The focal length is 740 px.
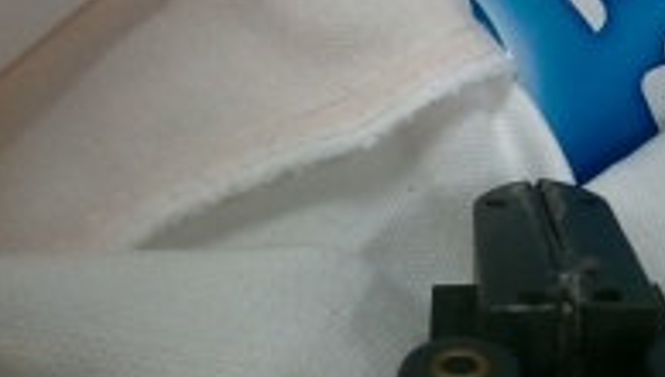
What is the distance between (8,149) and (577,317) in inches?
3.61

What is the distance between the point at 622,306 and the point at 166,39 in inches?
3.27

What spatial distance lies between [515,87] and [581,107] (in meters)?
0.015

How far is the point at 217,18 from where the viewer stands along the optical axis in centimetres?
12.2

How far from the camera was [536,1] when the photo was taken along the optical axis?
0.385ft

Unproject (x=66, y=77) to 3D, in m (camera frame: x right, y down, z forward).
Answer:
(-0.040, -0.017, 0.124)

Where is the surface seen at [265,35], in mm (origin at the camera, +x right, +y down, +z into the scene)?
(-10, -24, 120)

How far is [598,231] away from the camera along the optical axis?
86mm

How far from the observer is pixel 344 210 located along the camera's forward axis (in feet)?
0.331

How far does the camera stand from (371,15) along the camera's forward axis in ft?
0.383

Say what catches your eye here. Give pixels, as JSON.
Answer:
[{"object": "white cloth", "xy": [176, 296]}]

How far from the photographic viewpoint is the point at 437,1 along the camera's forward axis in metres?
0.116

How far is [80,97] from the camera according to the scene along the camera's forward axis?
0.405 feet

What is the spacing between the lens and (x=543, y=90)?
0.117 meters
